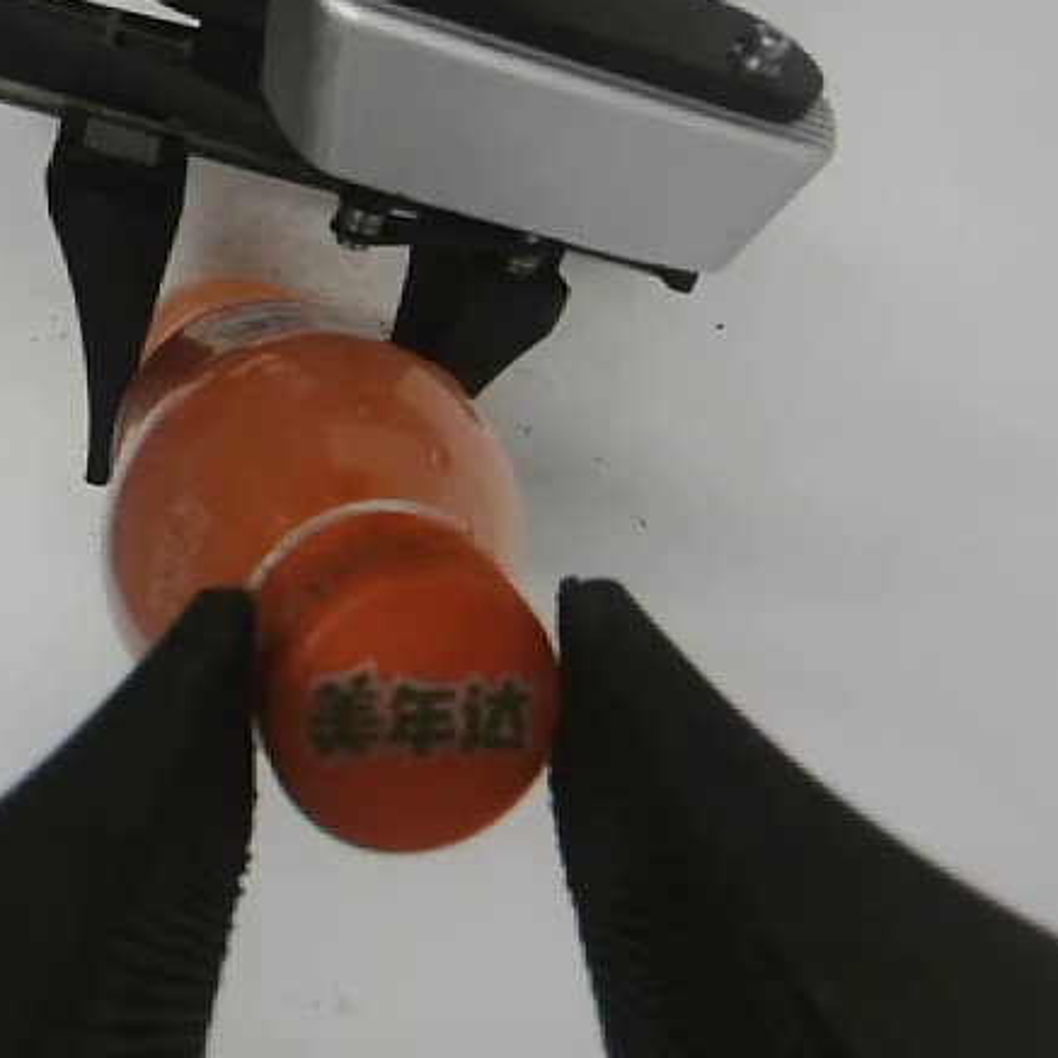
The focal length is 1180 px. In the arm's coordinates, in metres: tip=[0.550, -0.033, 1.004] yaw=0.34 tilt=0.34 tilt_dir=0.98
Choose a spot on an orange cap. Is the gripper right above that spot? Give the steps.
Orange cap: pixel (407, 664)
Spot straight below the gripper: (410, 681)
Offset right in the picture ~ -0.004 m
Offset up in the picture ~ 0.007 m
Picture right, in the arm's axes = (cos(yaw), sin(yaw)) = (cos(0.34), sin(0.34)) = (0.943, 0.333)
Picture up, in the arm's axes = (-sin(yaw), cos(yaw)) = (-0.333, 0.943)
Move = offset right * picture right + offset up * picture up = -0.004 * (0.943, 0.333) + 0.007 * (-0.333, 0.943) = (-0.006, 0.005) m
Goal = tip + move = (0.550, -0.033) + (-0.006, 0.005) = (0.544, -0.028) m
Length of the move = sqrt((-0.006)**2 + 0.005**2) = 0.008 m
Lined up (within 0.02 m)? 0.008 < 0.02, so yes
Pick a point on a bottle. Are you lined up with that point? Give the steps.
Bottle: pixel (301, 463)
Spot straight below the gripper: (410, 681)
Offset right in the picture ~ -0.006 m
Offset up in the picture ~ 0.017 m
Picture right, in the arm's axes = (cos(yaw), sin(yaw)) = (cos(0.34), sin(0.34)) = (0.943, 0.333)
Picture up, in the arm's axes = (-sin(yaw), cos(yaw)) = (-0.333, 0.943)
Move = offset right * picture right + offset up * picture up = -0.006 * (0.943, 0.333) + 0.017 * (-0.333, 0.943) = (-0.011, 0.014) m
Goal = tip + move = (0.550, -0.033) + (-0.011, 0.014) = (0.539, -0.019) m
Length of the move = sqrt((-0.011)**2 + 0.014**2) = 0.018 m
Lined up (within 0.02 m)? 0.018 < 0.02, so yes
